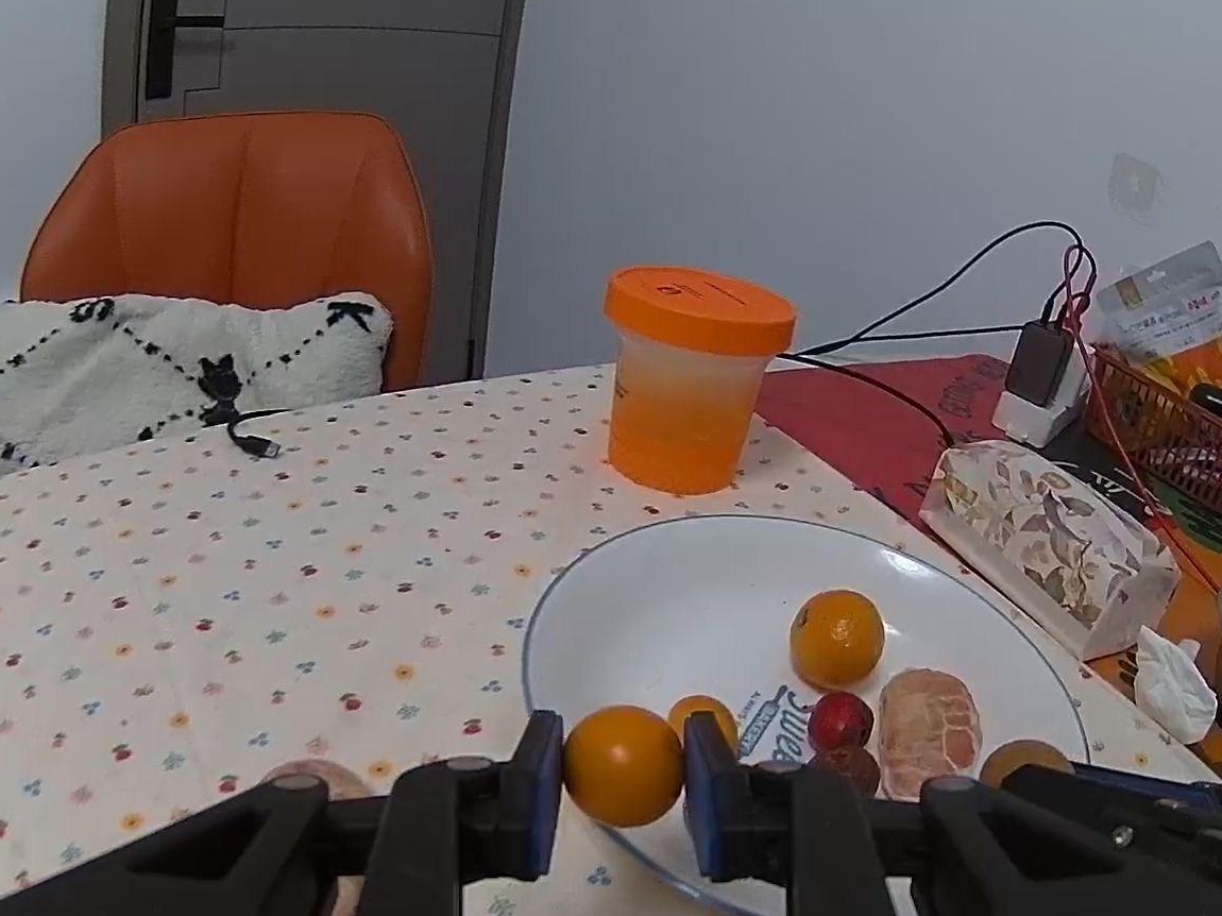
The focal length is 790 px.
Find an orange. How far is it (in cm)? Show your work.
Pixel: (623, 766)
Edge pixels: (623, 706), (623, 827)
Size in the image = 827 − 706 = 121 px
Physical size ≈ 2.3 cm
Distance from the camera = focal length × physical size / size in the image = 790 × 2.3 / 121 = 15.0 cm
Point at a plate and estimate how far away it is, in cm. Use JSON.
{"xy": [637, 578], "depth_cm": 31.7}
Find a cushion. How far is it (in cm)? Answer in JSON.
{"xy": [174, 376], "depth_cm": 67.5}
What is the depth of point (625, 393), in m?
0.43
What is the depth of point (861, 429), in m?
0.56
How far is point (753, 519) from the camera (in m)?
0.35
